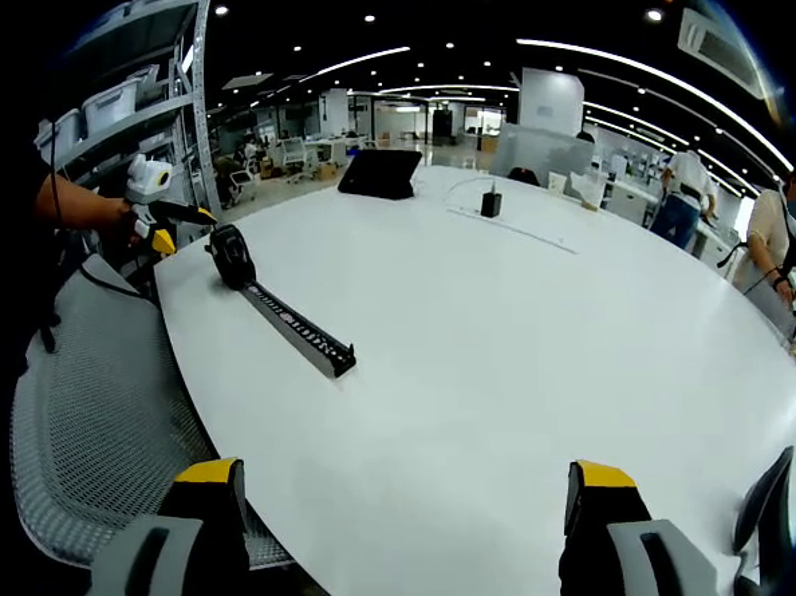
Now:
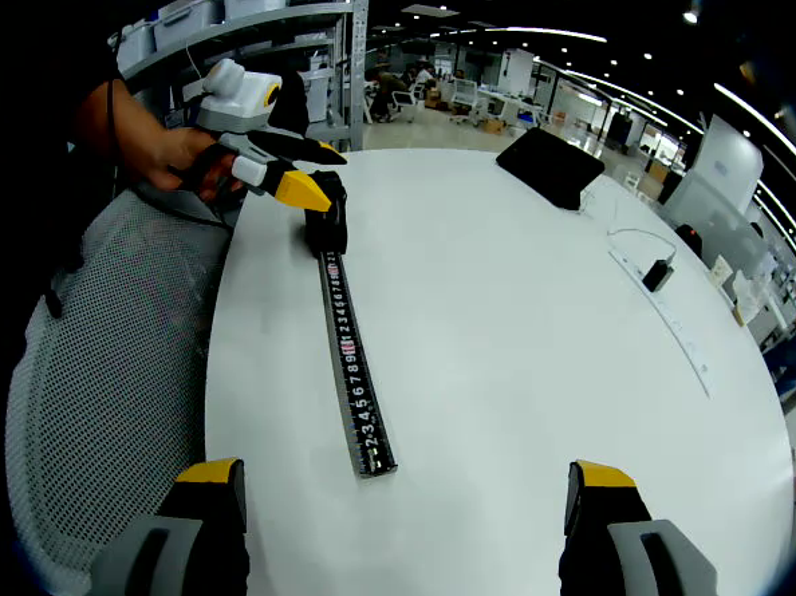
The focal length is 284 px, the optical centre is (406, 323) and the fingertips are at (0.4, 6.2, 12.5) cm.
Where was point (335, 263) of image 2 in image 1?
[253, 285]
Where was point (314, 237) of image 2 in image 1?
[230, 276]
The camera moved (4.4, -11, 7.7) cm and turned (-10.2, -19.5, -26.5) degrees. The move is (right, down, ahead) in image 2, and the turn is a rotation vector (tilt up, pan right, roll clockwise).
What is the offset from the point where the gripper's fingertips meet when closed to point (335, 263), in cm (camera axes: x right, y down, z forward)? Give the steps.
In image 1: (253, 285)
Lens distortion: too large to triangulate
Depth ≈ 29.0 cm
Right of the camera ≈ -7.5 cm
Down from the camera ≈ -6.4 cm
Offset = (right, down, depth) − fingertips = (-7.5, -6.4, 29.0) − (0.4, 6.2, 12.5) = (-7.9, -12.6, 16.5) cm
Would closing now pinch that exact spot? no
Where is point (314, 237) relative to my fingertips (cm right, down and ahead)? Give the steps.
In image 1: (230, 276)
Lens distortion: too large to triangulate
Depth ≈ 29.8 cm
Right of the camera ≈ -10.4 cm
Down from the camera ≈ -9.7 cm
Offset = (right, down, depth) − fingertips = (-10.4, -9.7, 29.8) − (0.4, 6.2, 12.5) = (-10.8, -15.9, 17.3) cm
Would closing now pinch that exact spot? no
